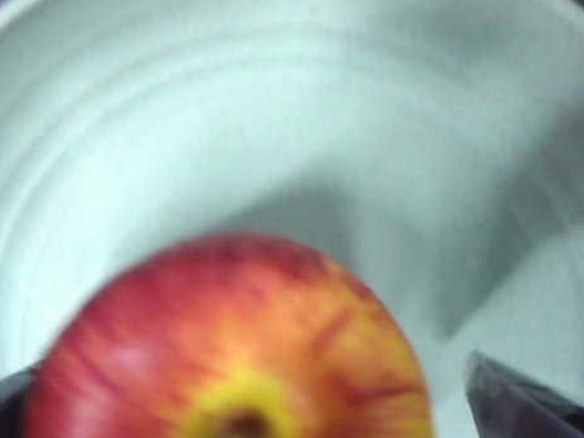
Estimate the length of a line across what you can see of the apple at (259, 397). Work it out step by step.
Physical span ~ 6.1 cm
Opposite edges: (28, 397), (426, 397)
Span in the image = 426 - 28 = 398 px
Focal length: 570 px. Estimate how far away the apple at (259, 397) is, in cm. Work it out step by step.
Depth = focal length * physical span / span in the image = 570 * 6.1 / 398 = 8.7 cm
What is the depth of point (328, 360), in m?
0.083
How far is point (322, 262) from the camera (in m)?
0.089
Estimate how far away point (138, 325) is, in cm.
8.1
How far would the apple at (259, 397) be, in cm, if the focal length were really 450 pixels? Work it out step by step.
Depth = focal length * physical span / span in the image = 450 * 6.1 / 398 = 6.9 cm
